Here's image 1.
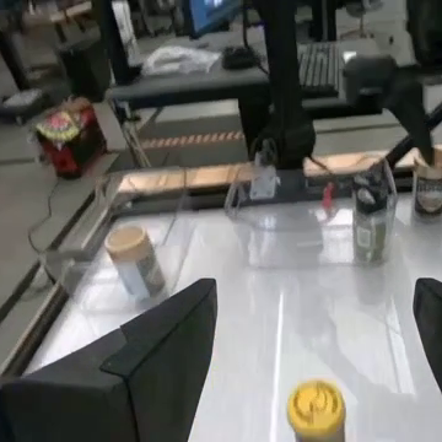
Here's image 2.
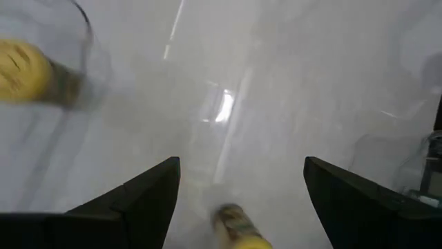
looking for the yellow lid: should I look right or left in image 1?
right
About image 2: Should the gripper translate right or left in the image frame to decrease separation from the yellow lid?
left
